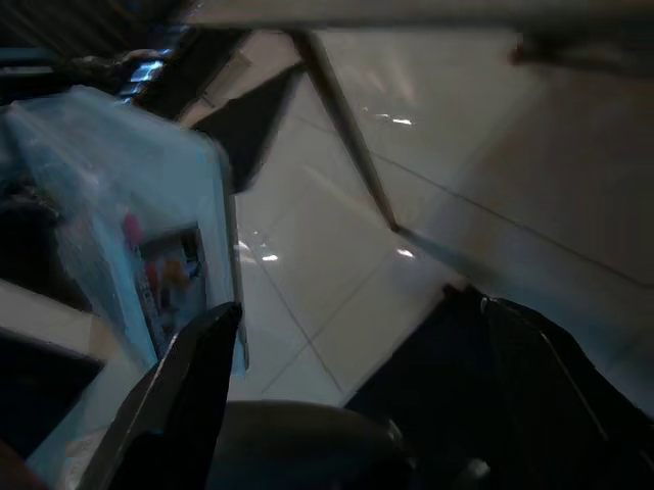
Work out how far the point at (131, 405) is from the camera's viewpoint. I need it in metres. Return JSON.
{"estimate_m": 0.071}
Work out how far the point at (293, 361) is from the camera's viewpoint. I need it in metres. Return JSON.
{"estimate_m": 1.051}
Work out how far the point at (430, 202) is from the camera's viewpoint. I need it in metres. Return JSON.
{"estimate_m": 1.074}
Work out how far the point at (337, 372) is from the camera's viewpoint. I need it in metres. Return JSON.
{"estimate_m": 0.954}
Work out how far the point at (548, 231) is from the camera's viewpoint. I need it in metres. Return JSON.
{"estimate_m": 0.854}
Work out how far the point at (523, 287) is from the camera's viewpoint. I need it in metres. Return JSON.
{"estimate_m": 0.824}
